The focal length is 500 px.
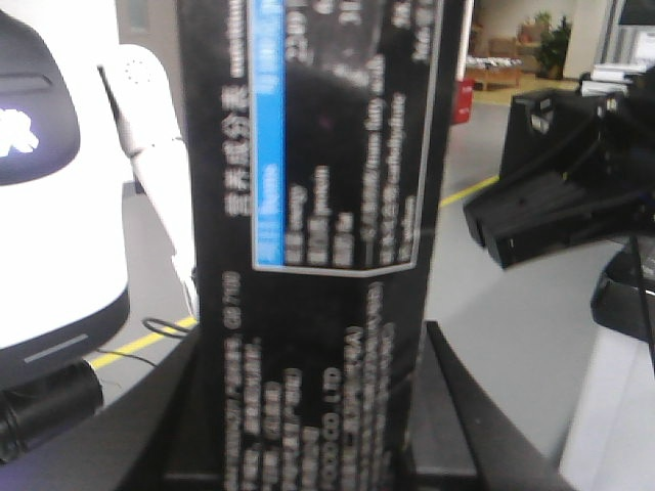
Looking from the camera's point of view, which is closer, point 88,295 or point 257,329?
point 257,329

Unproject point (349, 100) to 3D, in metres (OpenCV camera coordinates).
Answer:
(0.004, -0.015, 0.062)

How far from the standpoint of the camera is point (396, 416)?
7.5cm

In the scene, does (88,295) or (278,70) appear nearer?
(278,70)

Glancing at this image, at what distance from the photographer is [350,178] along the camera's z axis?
2.59 inches

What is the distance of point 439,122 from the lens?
0.063 meters

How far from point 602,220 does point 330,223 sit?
0.580 ft

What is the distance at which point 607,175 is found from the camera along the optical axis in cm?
20.7

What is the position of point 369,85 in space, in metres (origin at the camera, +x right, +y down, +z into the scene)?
(0.006, -0.017, 0.060)

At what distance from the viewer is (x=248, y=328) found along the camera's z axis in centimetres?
7.2

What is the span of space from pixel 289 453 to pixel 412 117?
0.051m

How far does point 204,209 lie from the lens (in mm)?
68

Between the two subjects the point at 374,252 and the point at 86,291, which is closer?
the point at 374,252

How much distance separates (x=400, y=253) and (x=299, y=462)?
34 mm

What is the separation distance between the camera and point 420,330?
0.075m

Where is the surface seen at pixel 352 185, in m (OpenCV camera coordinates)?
(0.005, -0.005, 0.066)

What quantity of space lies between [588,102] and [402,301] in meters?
0.196

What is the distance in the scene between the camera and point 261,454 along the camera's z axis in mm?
74

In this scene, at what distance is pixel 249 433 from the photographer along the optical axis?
0.074 metres

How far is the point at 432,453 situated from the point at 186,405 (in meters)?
0.040

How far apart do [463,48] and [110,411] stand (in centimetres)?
7.0
